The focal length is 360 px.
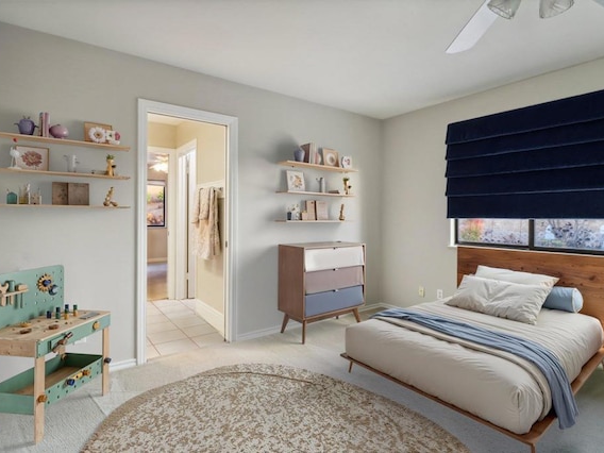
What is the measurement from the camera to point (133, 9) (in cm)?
233

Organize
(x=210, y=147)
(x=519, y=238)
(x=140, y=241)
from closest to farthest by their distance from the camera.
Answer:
(x=140, y=241) → (x=519, y=238) → (x=210, y=147)

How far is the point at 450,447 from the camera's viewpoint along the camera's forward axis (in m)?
1.96

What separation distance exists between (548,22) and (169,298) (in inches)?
211

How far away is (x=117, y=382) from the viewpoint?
2.71 m

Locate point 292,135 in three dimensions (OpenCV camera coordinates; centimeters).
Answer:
(-10, -102, 400)

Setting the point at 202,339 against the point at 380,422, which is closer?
the point at 380,422

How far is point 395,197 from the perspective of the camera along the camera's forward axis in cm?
473

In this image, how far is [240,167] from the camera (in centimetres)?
362

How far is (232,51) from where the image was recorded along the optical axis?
2890 mm

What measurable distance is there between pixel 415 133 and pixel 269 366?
326cm

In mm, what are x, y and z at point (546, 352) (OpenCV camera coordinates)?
(1470, 759, 2118)

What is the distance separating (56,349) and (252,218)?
2.01 meters

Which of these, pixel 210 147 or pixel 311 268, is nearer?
pixel 311 268

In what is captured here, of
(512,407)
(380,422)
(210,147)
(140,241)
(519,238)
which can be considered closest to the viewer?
(512,407)

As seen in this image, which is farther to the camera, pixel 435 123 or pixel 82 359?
pixel 435 123

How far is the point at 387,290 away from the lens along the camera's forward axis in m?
4.86

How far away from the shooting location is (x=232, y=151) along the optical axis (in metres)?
3.55

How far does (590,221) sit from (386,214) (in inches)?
87.7

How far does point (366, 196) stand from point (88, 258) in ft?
10.7

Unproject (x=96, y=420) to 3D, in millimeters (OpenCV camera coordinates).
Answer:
(-1277, 1206, 2229)

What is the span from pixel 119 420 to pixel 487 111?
4.21 meters

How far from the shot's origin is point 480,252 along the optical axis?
12.1 feet
